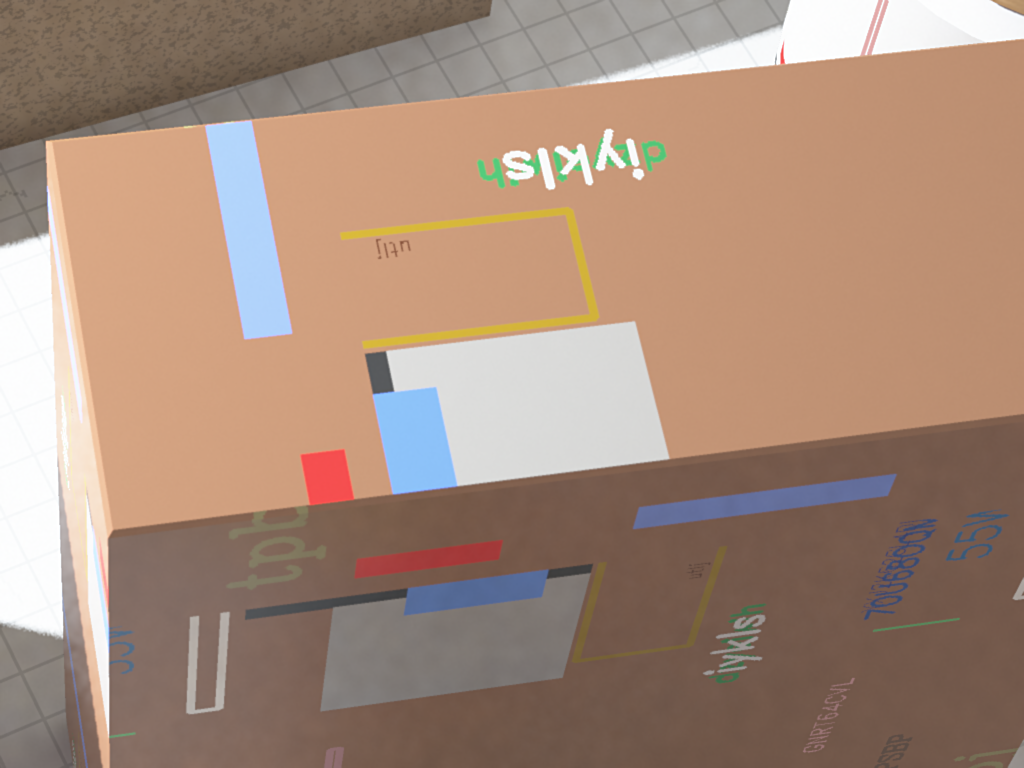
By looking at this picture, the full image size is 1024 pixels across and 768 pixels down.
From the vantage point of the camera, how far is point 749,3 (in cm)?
75.5

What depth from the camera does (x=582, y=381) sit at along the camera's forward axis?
46.5 cm

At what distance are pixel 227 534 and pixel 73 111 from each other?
10.97 inches

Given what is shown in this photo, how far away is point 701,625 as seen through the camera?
1.671ft

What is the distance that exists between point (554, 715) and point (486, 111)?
0.103m

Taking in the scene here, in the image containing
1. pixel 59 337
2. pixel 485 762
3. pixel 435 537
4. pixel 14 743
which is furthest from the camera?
pixel 14 743

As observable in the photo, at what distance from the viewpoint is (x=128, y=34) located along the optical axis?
0.697 meters

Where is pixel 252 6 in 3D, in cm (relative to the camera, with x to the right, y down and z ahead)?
(-5.6, -8.1, 70.6)

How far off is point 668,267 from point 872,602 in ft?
0.237

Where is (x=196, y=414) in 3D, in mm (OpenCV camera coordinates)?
(-44, 4, 456)

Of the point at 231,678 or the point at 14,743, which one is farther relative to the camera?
the point at 14,743

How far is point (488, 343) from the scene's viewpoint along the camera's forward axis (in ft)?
1.530

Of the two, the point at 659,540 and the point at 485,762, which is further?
the point at 485,762

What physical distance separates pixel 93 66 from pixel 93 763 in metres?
0.194

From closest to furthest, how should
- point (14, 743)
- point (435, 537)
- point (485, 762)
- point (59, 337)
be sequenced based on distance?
1. point (435, 537)
2. point (59, 337)
3. point (485, 762)
4. point (14, 743)

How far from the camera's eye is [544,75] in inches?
29.10

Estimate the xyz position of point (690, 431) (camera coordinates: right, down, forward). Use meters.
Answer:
(0.025, 0.007, 0.462)

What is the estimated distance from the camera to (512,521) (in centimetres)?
46.5

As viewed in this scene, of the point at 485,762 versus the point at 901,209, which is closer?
the point at 901,209

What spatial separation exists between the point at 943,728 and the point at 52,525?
0.653 ft

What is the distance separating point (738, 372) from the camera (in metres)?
0.468

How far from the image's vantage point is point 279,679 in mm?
496

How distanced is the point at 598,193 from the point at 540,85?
0.851ft
